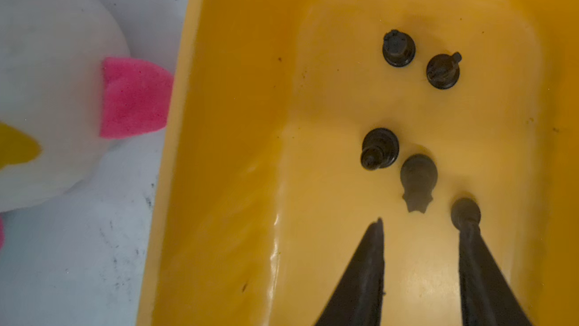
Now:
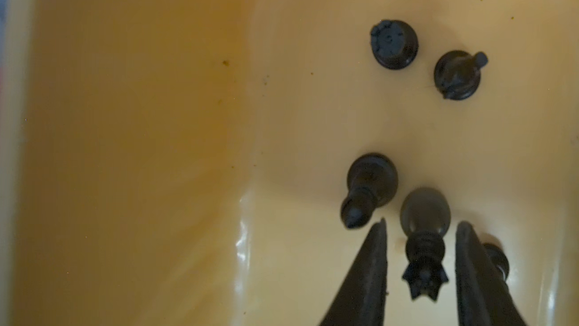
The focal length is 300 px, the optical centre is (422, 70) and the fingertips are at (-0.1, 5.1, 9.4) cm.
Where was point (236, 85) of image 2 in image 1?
[285, 76]
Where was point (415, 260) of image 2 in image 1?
[410, 187]
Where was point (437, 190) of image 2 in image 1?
[428, 156]
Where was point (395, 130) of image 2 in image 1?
[397, 111]
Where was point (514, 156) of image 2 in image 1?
[484, 131]
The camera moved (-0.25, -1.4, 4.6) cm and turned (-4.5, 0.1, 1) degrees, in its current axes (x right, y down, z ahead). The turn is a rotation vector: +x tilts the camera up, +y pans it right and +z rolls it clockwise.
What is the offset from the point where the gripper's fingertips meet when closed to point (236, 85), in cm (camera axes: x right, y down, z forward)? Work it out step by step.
Same point in image 1: (285, 76)
Lens distortion: small
Corrected for the turn = (285, 76) rotated by (4.5, -0.1, -1) degrees = (284, 55)
Parallax in x = 284 − 236 = 48 px
Pixels from centre = 284 − 422 = -138 px
Depth = (focal length × move right − pixels from centre × move ahead) ÷ parallax = (300 × (-0.25) − (-138) × 4.6) ÷ 48 = (-75 − (-634.8)) ÷ 48 = 559.8 ÷ 48 = 11.7 cm
Right of the camera = (x − centre x) × depth ÷ focal length = (236 − 422) × 11.7 ÷ 300 = -7.3 cm
Down from the camera = (y − centre y) × depth ÷ focal length = (85 − 70) × 11.7 ÷ 300 = 0.6 cm
From the fingertips = (right, down, depth) − fingertips = (-7.3, 0.6, 11.7) − (-0.1, 5.1, 9.4) = (-7.2, -4.5, 2.3) cm
Between the fingers? no
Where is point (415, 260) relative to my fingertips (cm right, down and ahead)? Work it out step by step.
Same point in image 1: (410, 187)
Lens distortion: small
Corrected for the turn = (410, 187) rotated by (4.5, -0.1, -1) degrees = (412, 161)
Parallax in y = 161 − 260 = -99 px
Pixels from centre = 161 − 70 = 91 px
Depth = (focal length × move down − pixels from centre × move ahead) ÷ parallax = (300 × (-1.4) − 91 × 4.6) ÷ (-99) = (-420 − 418.6) ÷ (-99) = -838.6 ÷ (-99) = 8.5 cm
Right of the camera ≈ -0.2 cm
Down from the camera ≈ 5.0 cm
From the fingertips = (right, down, depth) − fingertips = (-0.2, 5.0, 8.5) − (-0.1, 5.1, 9.4) = (-0.1, -0.1, -0.9) cm
Between the fingers? yes
